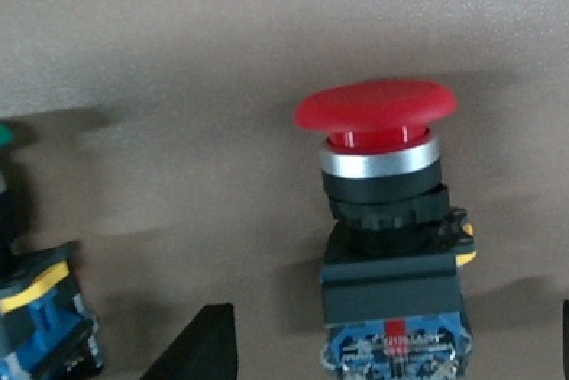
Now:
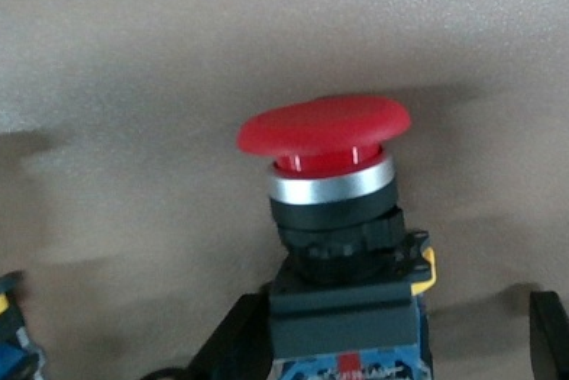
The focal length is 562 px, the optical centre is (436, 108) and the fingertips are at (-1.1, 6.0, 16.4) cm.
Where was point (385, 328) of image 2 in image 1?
[430, 297]
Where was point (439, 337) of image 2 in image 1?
[473, 310]
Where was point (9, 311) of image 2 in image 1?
[68, 277]
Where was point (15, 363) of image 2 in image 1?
[72, 327]
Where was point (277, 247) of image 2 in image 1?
[322, 221]
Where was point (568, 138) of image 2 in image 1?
out of view
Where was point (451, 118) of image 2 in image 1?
[488, 102]
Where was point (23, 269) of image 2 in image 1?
[80, 238]
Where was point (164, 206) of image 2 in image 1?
[213, 182]
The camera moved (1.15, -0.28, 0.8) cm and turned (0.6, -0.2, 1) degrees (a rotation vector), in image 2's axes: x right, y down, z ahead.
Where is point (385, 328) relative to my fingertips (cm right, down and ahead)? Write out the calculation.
Same point in image 1: (430, 297)
Lens distortion: small
With the camera's turn undone = (430, 297) rotated by (-0.6, 0.2, -1) degrees = (435, 304)
Disparity in x = 435 - 385 = 50 px
Pixels from centre = 435 - 436 = -1 px
Depth = (focal length * move right - pixels from centre * move ahead) / disparity = (562 * 1.15 - (-1) * 0.8) / 50 = (646.3 - (-0.8)) / 50 = 647.1 / 50 = 12.9 cm
Right of the camera = (x - centre x) * depth / focal length = (385 - 436) * 12.9 / 562 = -1.2 cm
Down from the camera = (y - centre y) * depth / focal length = (328 - 108) * 12.9 / 562 = 5.0 cm
Offset = (right, down, depth) - fingertips = (-1.2, 5.0, 12.9) - (-1.1, 6.0, 16.4) = (-0.1, -1.0, -3.5) cm
Is that point where the fingertips would close? maybe
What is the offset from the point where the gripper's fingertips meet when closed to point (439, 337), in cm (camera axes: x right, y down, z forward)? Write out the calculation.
Same point in image 1: (473, 310)
Lens distortion: small
With the camera's turn undone = (473, 310) rotated by (-0.6, 0.2, -1) degrees = (479, 316)
Disparity in x = 479 - 439 = 40 px
Pixels from centre = 479 - 436 = 43 px
Depth = (focal length * move right - pixels from centre * move ahead) / disparity = (562 * 1.15 - 43 * 0.8) / 40 = (646.3 - 34.4) / 40 = 611.9 / 40 = 15.3 cm
Right of the camera = (x - centre x) * depth / focal length = (439 - 436) * 15.3 / 562 = 0.1 cm
Down from the camera = (y - centre y) * depth / focal length = (337 - 108) * 15.3 / 562 = 6.2 cm
Offset = (right, down, depth) - fingertips = (0.1, 6.2, 15.3) - (-1.1, 6.0, 16.4) = (1.2, 0.2, -1.1) cm
Is that point where the fingertips would close? yes
